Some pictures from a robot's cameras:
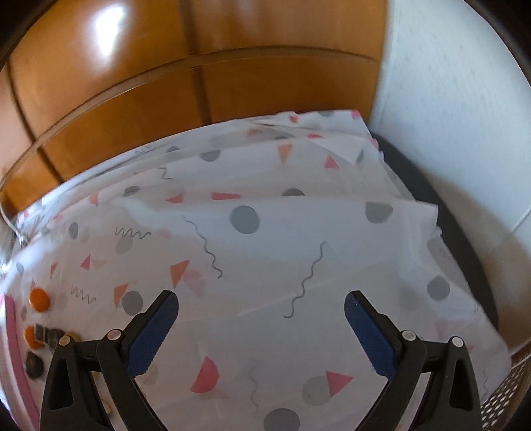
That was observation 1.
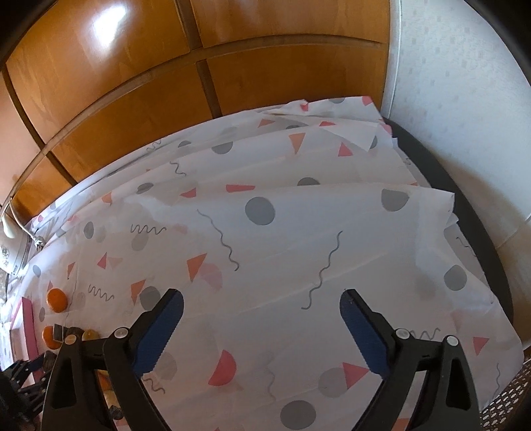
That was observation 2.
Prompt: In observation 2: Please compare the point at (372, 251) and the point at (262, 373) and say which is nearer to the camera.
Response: the point at (262, 373)

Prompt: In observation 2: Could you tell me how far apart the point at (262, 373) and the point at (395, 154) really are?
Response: around 35.0cm

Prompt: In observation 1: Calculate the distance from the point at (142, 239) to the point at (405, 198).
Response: around 38.5cm

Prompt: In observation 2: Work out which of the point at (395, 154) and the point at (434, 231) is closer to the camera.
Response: the point at (434, 231)

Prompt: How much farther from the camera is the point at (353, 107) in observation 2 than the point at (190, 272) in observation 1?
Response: 4.5cm

